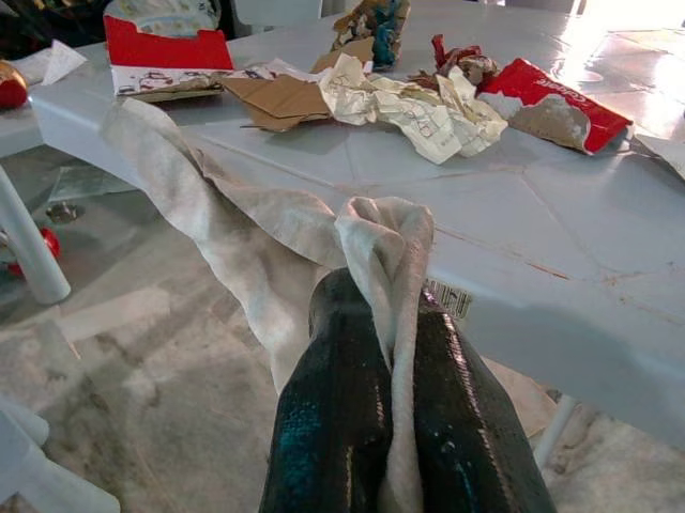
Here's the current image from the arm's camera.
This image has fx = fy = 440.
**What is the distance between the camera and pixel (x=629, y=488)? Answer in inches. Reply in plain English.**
Pixel (x=629, y=488) is at a depth of 32.5 in.

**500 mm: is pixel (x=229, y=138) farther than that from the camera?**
Nope

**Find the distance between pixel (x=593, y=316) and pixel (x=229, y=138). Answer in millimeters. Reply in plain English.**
Taking depth into account, pixel (x=593, y=316) and pixel (x=229, y=138) are 258 mm apart.

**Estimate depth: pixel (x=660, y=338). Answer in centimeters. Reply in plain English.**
The range from the camera to pixel (x=660, y=338) is 18.5 cm.

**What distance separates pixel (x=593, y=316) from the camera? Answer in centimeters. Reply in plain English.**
Seen from the camera, pixel (x=593, y=316) lies at a depth of 19.4 cm.

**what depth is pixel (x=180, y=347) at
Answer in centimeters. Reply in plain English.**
Pixel (x=180, y=347) is at a depth of 104.3 cm.

